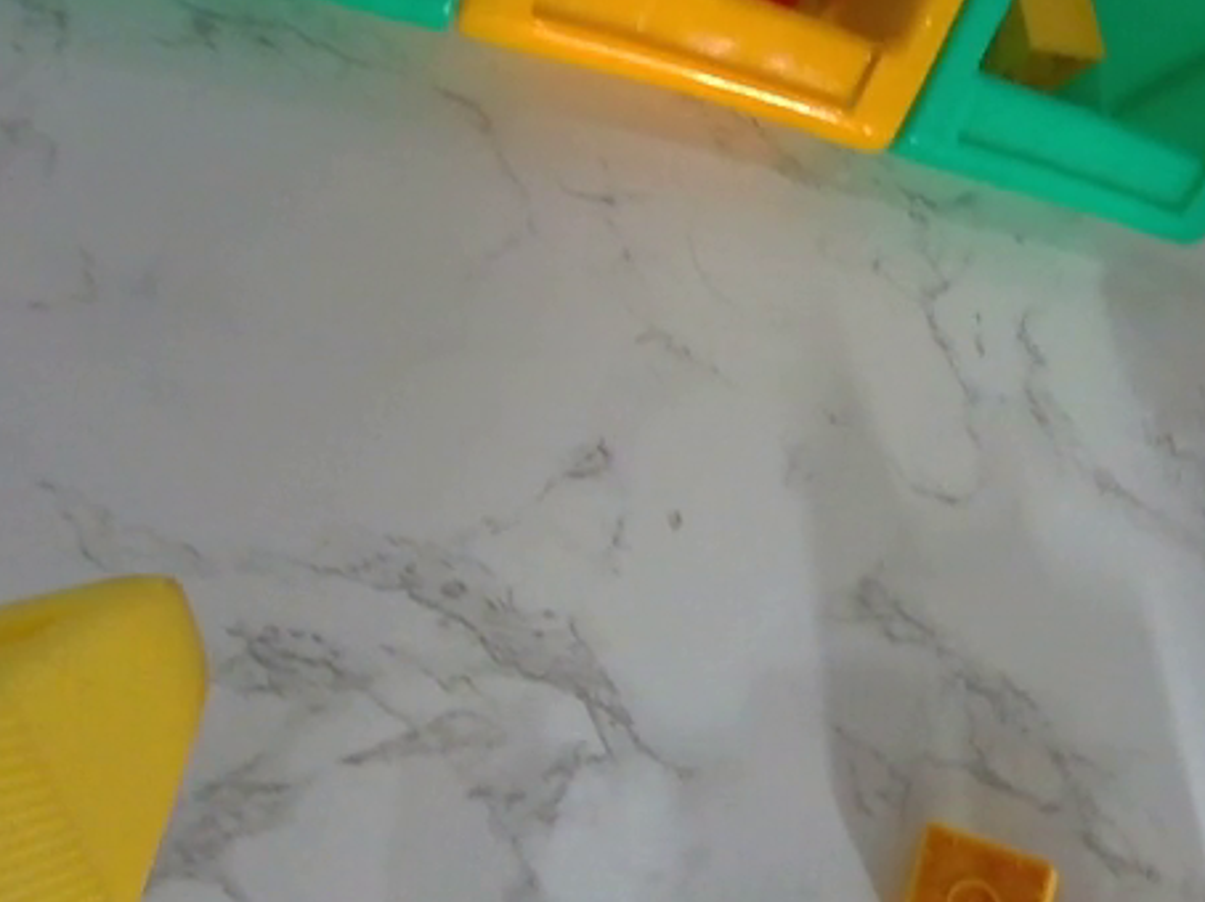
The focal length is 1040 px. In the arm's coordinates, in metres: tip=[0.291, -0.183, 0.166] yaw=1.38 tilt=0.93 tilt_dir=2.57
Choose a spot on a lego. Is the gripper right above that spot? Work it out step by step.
Lego: pixel (983, 895)
Spot straight below the gripper: (403, 646)
Gap right in the picture ~ 0.139 m
Gap up in the picture ~ -0.056 m
Picture right, in the arm's axes = (cos(yaw), sin(yaw)) = (cos(1.38), sin(1.38)) = (0.190, 0.982)
Picture up, in the arm's axes = (-sin(yaw), cos(yaw)) = (-0.982, 0.190)
Move = gap right * picture right + gap up * picture up = 0.139 * (0.190, 0.982) + (-0.056) * (-0.982, 0.190) = (0.081, 0.126) m
Goal = tip + move = (0.291, -0.183) + (0.081, 0.126) = (0.372, -0.057) m
Distance to move = sqrt(0.081**2 + 0.126**2) = 0.150 m
Lined up (within 0.02 m)? 0.150 >= 0.02, so no
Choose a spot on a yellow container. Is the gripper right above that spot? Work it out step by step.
Yellow container: pixel (834, 64)
Spot straight below the gripper: (403, 646)
Gap right in the picture ~ 0.088 m
Gap up in the picture ~ 0.146 m
Picture right, in the arm's axes = (cos(yaw), sin(yaw)) = (cos(1.38), sin(1.38)) = (0.190, 0.982)
Picture up, in the arm's axes = (-sin(yaw), cos(yaw)) = (-0.982, 0.190)
Move = gap right * picture right + gap up * picture up = 0.088 * (0.190, 0.982) + 0.146 * (-0.982, 0.190) = (-0.127, 0.114) m
Goal = tip + move = (0.291, -0.183) + (-0.127, 0.114) = (0.164, -0.069) m
Distance to move = sqrt((-0.127)**2 + 0.114**2) = 0.171 m
Lined up (within 0.02 m)? 0.171 >= 0.02, so no
